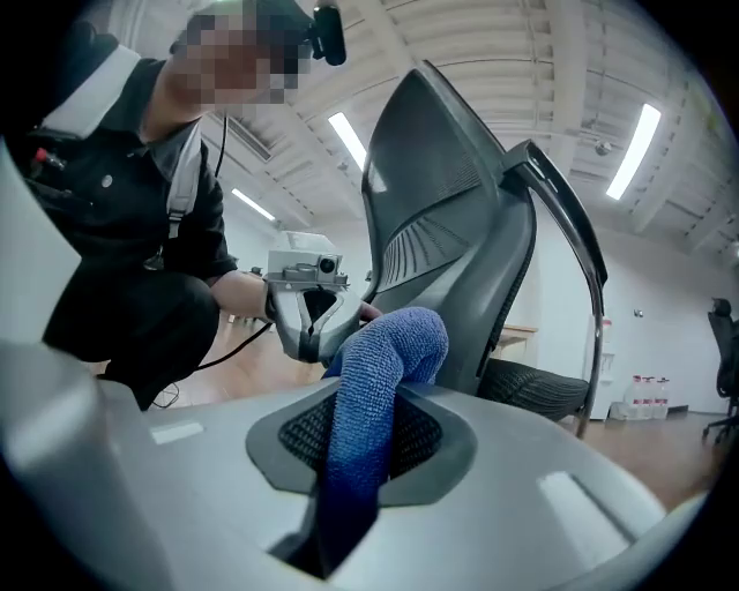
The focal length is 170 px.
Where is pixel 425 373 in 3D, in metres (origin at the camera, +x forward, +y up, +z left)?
(0.087, -0.045, -0.031)

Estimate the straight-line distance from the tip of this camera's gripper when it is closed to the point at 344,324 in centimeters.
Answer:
4.5

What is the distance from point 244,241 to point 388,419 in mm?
5278

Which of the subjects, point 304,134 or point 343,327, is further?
point 304,134

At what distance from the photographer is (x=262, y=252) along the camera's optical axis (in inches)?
174.23

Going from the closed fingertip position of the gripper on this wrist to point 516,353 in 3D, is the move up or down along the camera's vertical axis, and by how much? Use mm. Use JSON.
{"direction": "down", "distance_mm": 683}

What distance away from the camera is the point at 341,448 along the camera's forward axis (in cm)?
6.5

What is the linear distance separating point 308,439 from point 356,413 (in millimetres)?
25

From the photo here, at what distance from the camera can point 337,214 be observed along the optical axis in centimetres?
378.1

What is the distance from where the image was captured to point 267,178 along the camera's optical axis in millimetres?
2943

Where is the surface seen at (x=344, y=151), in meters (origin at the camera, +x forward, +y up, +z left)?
(2.263, 2.180, 0.361)

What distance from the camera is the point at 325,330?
0.127 m

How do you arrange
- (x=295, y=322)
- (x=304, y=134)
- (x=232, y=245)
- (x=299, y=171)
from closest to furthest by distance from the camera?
(x=295, y=322)
(x=304, y=134)
(x=299, y=171)
(x=232, y=245)

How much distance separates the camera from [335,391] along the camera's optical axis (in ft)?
0.261

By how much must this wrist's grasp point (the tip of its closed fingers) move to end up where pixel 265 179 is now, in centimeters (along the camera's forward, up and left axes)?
(285.2, 241.1, 215.1)

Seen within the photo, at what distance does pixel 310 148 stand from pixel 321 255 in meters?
2.910

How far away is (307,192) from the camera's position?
3.233 m

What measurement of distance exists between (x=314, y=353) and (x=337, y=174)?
3259 millimetres

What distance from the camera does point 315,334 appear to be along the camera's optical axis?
12.3cm

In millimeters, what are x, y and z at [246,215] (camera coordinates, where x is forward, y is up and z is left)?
(3744, 1977, 3134)

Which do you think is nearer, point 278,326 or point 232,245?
point 278,326

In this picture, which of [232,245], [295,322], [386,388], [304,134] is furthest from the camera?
[232,245]

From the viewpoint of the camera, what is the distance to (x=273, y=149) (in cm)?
226.0

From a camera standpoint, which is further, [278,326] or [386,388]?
[278,326]

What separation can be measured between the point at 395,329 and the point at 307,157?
3270 millimetres

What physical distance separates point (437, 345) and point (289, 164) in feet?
12.111

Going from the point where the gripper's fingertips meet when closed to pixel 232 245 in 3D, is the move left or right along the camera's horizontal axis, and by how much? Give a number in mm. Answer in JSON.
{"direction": "left", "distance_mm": 3482}
